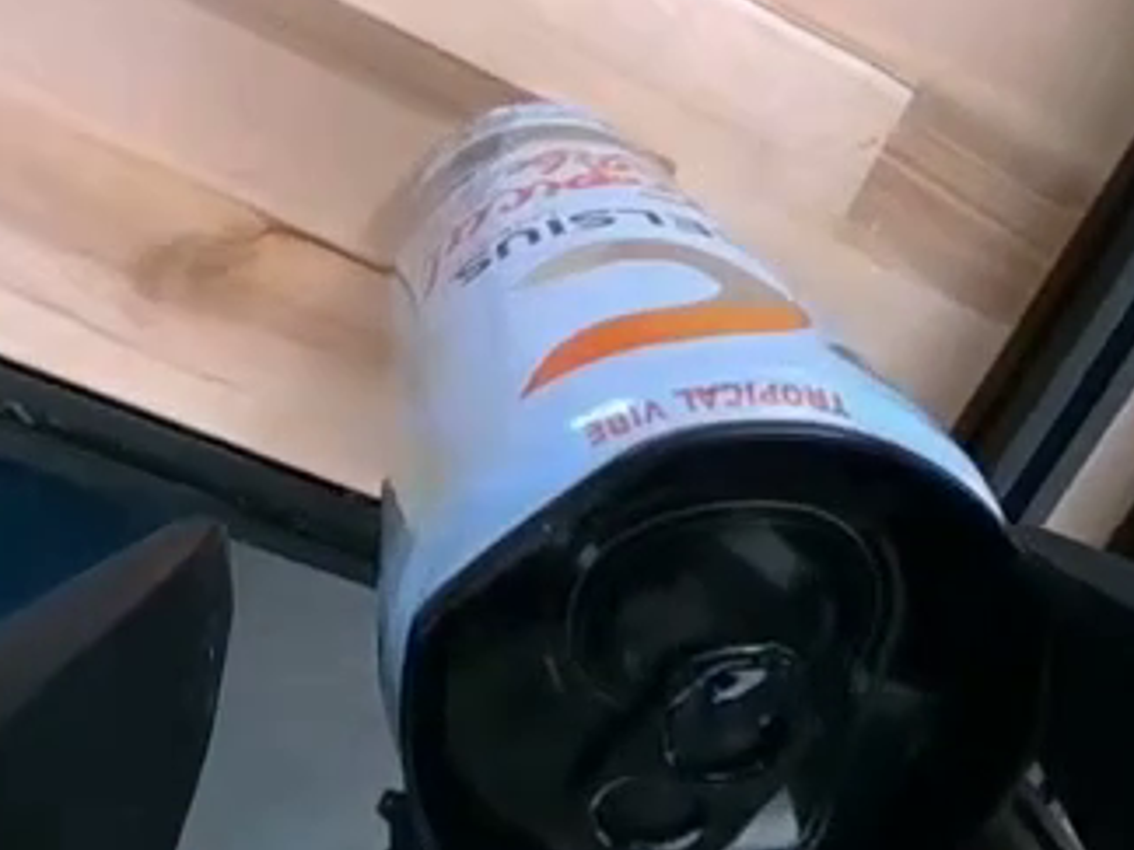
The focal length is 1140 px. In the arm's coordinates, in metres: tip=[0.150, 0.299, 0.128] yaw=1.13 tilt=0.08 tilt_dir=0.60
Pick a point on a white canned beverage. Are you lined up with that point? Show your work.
White canned beverage: pixel (666, 582)
Spot straight below the gripper: (636, 563)
Gap right in the picture ~ 0.001 m
Gap up in the picture ~ 0.005 m
Picture right, in the arm's axes = (cos(yaw), sin(yaw)) = (cos(1.13), sin(1.13)) = (0.427, 0.904)
Picture up, in the arm's axes = (-sin(yaw), cos(yaw)) = (-0.904, 0.427)
Move = gap right * picture right + gap up * picture up = 0.001 * (0.427, 0.904) + 0.005 * (-0.904, 0.427) = (-0.004, 0.003) m
Target = tip + move = (0.150, 0.299) + (-0.004, 0.003) = (0.146, 0.302) m
Distance to move = sqrt((-0.004)**2 + 0.003**2) = 0.005 m
Lined up (within 0.02 m)? 0.005 < 0.02, so yes
